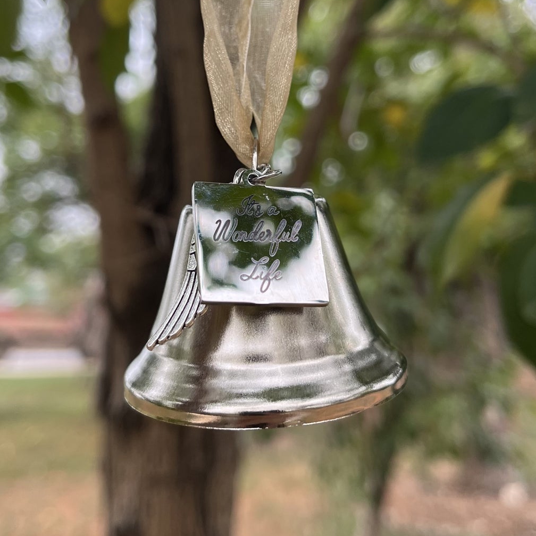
For this image, determine the depth of the angel wing charm at 181,306. Use a full sentence. The depth of the angel wing charm at 181,306 is 21.9 cm.
Can you tell how far the silver bell is from the camera? Use a full sentence. The silver bell has a depth from the camera of 20.8 cm.
How far off is pixel 266,350 from whoever took this picture? Use a full sentence. The distance from the camera to pixel 266,350 comes out to 20.9 cm.
Depth of the square metal charm at 258,246 from the viewer? Use a full sentence. The z-distance from the camera to the square metal charm at 258,246 is 20.6 cm.
Need depth of pixel 384,390 from the camera. Use a full sentence. The distance from the camera to pixel 384,390 is 20.7 cm.
Quick one: depth of pixel 277,351? Use a full sentence. By my estimate, pixel 277,351 is 20.9 cm from the camera.
How far apart, point to point, are the silver bell at 265,353 and the square metal charm at 258,246? Reply in plain English. Straight-line distance, the silver bell at 265,353 to the square metal charm at 258,246: 2.4 cm.
